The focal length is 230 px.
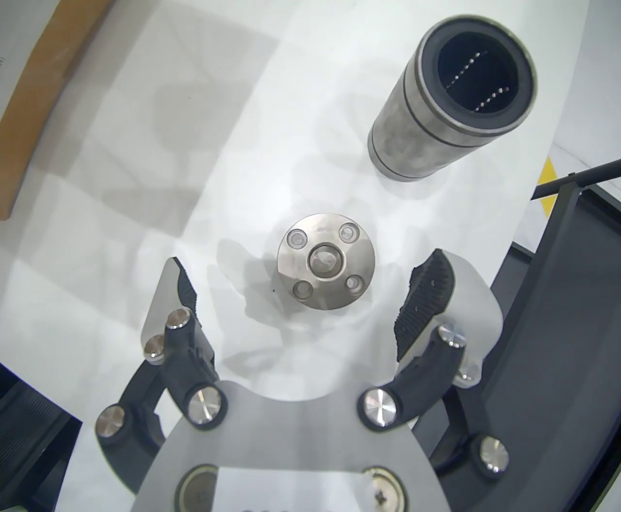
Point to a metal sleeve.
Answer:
(450, 98)

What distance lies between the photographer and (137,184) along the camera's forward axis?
0.518 feet

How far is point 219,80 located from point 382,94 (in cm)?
11.2

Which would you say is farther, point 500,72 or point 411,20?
point 411,20

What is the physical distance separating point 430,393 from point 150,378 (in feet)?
0.293

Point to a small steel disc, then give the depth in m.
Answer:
[326,261], 0.131 m

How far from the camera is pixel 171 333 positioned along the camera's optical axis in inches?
3.12

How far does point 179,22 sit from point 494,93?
20.8 centimetres

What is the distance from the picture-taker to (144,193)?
0.158 metres

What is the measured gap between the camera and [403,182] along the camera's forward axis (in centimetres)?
15.3

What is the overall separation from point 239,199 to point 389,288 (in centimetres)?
11.8

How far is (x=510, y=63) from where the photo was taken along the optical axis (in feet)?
0.279

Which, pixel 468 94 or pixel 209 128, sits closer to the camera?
pixel 468 94

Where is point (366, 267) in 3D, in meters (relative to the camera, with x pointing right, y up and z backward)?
(0.035, -0.011, -0.129)

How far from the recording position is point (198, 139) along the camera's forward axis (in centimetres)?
15.6

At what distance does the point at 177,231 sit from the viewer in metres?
0.158

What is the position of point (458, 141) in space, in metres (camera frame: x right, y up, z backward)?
(0.063, 0.044, -0.091)

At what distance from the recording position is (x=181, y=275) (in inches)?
4.03

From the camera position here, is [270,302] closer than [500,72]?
No
